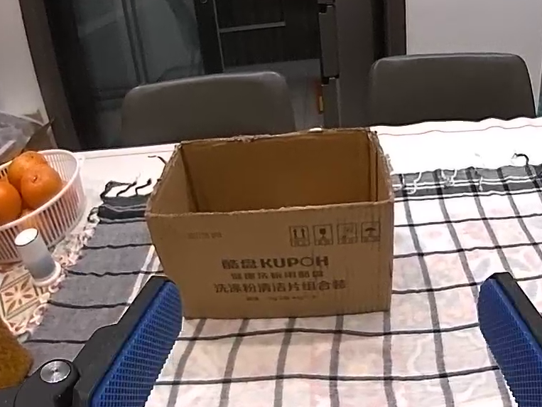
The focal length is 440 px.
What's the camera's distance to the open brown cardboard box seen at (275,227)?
The depth is 38.5 cm.
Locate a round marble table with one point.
I can't see the round marble table here.
